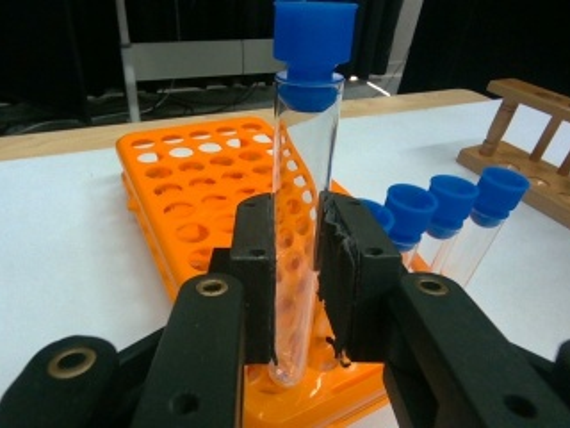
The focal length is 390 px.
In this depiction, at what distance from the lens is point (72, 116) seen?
5.035 feet

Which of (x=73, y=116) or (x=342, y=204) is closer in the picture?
(x=342, y=204)

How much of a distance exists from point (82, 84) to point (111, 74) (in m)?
0.566

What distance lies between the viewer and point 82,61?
1855 millimetres

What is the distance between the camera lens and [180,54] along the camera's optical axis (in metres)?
1.601

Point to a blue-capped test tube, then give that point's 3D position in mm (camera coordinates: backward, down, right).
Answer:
(303, 179), at (-77, -7, 4)

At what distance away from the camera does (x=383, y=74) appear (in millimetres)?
2638

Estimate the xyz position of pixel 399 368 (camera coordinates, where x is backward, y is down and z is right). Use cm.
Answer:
(-7.5, 2.9, 2.2)

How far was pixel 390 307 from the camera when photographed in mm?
76

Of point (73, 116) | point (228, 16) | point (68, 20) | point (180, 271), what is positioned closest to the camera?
point (180, 271)

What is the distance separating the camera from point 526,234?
1.065 feet

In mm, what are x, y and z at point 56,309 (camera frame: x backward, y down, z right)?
(-214, 55, -132)

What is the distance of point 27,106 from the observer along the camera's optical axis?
1.797 meters

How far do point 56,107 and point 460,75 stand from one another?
1.559 metres

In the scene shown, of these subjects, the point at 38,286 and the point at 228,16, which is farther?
the point at 228,16

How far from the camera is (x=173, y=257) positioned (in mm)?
191

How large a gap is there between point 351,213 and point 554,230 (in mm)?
321

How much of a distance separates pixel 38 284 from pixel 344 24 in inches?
9.45
